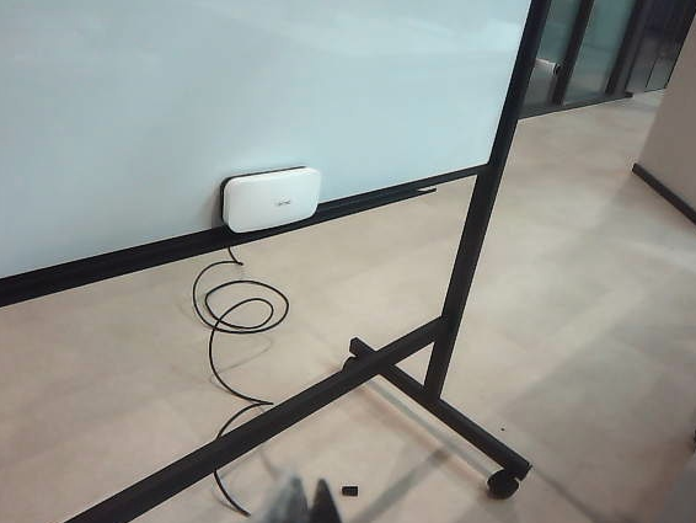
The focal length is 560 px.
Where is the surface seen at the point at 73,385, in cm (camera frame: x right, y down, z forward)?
(-64.4, 29.2, 132.2)

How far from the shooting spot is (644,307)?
1984mm

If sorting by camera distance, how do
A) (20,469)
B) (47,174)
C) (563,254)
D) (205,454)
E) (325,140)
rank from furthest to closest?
(563,254), (20,469), (205,454), (325,140), (47,174)

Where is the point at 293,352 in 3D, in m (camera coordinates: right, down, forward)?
(-0.150, 0.250, 1.524)

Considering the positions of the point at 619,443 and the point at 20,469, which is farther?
the point at 619,443

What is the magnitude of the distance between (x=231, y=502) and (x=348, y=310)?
756 millimetres

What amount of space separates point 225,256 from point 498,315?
0.95 m

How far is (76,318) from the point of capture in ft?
5.07

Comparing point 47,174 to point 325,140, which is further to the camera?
point 325,140

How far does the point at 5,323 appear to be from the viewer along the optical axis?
1.49 m

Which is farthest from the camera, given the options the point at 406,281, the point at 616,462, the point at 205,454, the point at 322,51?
the point at 406,281

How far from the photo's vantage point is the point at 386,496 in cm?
114.9

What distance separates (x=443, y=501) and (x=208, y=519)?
0.47 meters

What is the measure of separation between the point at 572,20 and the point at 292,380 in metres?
3.94

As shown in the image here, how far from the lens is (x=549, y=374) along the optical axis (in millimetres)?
1574

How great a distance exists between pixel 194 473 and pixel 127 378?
0.67 m

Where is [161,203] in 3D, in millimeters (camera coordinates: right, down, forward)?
(-189, -59, 575)

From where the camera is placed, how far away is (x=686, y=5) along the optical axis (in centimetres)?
470.4

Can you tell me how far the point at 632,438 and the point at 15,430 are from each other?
143.5 centimetres

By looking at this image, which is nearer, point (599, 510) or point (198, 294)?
point (599, 510)

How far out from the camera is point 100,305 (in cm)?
160.9

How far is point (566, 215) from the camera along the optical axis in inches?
105.42

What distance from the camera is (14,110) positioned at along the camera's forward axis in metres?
0.45
